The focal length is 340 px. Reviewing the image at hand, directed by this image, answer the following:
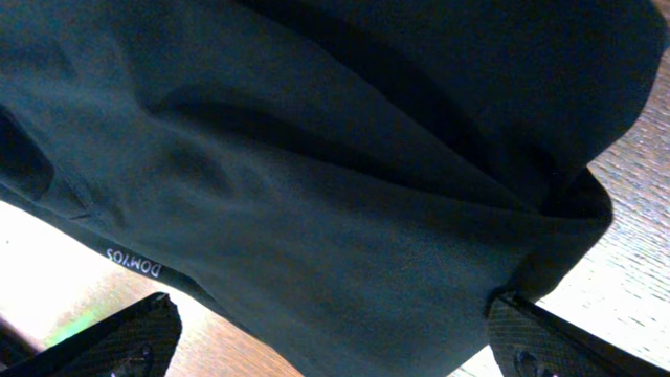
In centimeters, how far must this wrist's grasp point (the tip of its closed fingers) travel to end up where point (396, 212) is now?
3.5

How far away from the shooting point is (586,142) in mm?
95

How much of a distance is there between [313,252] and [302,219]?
15 mm

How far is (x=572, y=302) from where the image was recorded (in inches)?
4.79

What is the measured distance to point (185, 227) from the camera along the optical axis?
14.5 cm

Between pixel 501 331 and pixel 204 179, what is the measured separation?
0.109 metres

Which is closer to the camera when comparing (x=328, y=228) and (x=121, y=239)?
(x=328, y=228)

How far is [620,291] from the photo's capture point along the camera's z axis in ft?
0.374

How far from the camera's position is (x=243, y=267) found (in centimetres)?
14.4

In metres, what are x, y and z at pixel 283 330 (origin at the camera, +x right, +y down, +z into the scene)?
(-0.022, 0.064, 0.152)

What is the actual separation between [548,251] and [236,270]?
0.116m

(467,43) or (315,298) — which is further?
(315,298)

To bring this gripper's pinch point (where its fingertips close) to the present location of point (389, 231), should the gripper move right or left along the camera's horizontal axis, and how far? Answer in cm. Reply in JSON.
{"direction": "right", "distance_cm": 1.8}

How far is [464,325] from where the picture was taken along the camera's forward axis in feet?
0.373

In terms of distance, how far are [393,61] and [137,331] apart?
0.099m

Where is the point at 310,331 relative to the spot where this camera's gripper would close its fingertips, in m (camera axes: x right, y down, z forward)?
(-0.009, 0.026, 0.047)

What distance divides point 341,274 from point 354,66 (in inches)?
2.83

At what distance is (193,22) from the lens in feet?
0.361

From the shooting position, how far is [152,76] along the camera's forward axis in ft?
0.396

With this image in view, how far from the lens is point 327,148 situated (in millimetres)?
110

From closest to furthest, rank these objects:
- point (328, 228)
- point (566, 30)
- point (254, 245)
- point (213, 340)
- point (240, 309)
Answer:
point (566, 30) < point (328, 228) < point (254, 245) < point (240, 309) < point (213, 340)

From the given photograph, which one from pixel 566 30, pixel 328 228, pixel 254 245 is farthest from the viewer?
pixel 254 245

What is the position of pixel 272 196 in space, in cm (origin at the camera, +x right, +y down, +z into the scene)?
(-2.1, 0.3, 11.8)

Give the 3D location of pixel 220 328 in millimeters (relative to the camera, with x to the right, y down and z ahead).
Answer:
(-70, 88, 211)

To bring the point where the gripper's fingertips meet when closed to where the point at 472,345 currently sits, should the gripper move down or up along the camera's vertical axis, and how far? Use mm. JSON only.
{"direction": "down", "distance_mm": 20}

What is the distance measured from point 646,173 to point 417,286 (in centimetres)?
7.5

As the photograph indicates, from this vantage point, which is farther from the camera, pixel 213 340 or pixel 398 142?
pixel 213 340
